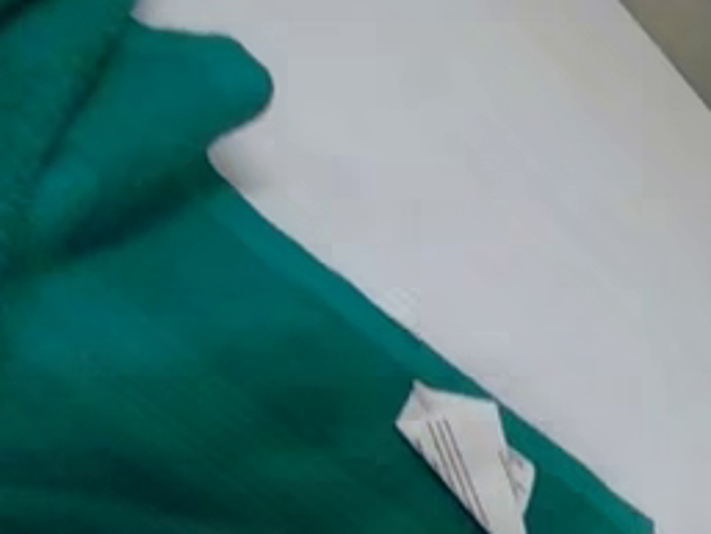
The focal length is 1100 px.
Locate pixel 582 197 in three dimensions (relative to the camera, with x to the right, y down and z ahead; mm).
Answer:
(104, -31, 493)

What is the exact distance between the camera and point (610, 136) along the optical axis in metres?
0.564

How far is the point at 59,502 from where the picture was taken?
8.22 inches

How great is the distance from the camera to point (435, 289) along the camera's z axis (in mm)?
374

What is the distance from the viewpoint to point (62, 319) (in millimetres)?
271

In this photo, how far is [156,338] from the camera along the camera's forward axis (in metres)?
0.284

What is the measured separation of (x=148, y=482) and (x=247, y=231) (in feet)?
0.332

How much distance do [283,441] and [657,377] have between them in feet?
0.643

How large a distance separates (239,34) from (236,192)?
0.096m

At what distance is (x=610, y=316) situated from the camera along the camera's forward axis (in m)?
0.432

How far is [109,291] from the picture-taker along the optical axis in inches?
11.24

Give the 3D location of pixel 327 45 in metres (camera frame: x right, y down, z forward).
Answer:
(-0.010, -0.089, 0.447)

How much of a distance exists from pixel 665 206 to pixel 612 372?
0.566ft

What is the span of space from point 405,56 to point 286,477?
0.256 metres

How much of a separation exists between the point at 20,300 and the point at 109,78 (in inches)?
2.99

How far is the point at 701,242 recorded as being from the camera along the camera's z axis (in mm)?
546

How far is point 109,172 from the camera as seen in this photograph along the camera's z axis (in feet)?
0.947

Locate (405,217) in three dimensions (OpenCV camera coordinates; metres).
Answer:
(0.019, -0.018, 0.394)
